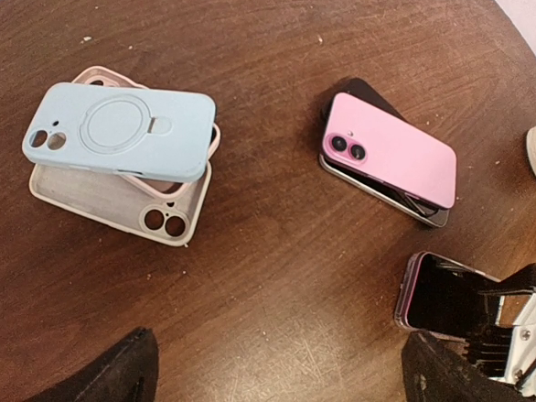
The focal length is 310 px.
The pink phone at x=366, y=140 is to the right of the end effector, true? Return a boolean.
True

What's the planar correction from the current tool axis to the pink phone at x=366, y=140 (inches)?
Move the gripper 2.9 in right and 0.8 in up.

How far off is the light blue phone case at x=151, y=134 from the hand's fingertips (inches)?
Close to 6.9 in.

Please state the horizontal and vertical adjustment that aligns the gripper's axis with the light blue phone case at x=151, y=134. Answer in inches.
You'd move 3.7 in left and 1.5 in up.

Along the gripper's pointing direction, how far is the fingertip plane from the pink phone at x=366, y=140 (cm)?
The pink phone at x=366, y=140 is 19.1 cm ahead.

